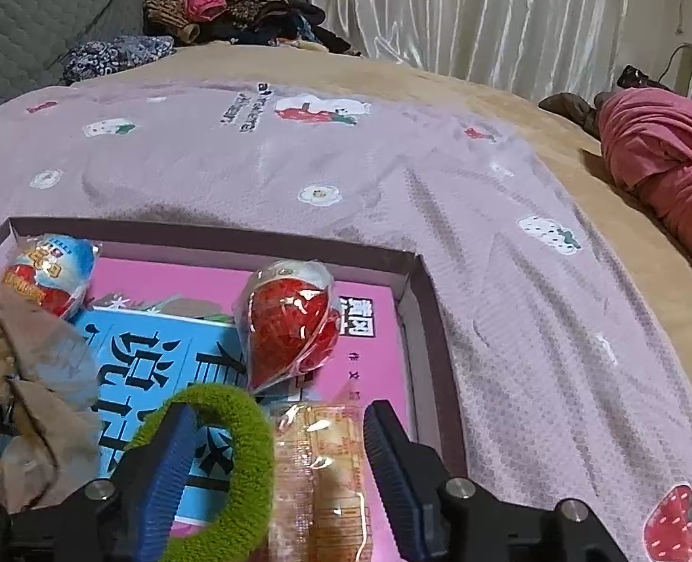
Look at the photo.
Q1. Give the depth of point (59, 394) relative to the camera. Report lengths in centimetres.
A1. About 12.9 centimeters

Q2. Estimate how far from the lens point (40, 21) is. Report lengths in centimetres.
A2. About 64.4 centimeters

Q3. Estimate how far from the lens point (228, 367) is. Report lengths in centimetres.
A3. About 20.3 centimeters

Q4. Relative to the camera, is point (459, 268) nearer than point (440, 490)? (yes/no)
A4. No

Q5. Looking at this photo, what's the depth of point (67, 444)? Report lengths in centimetres.
A5. About 11.5 centimeters

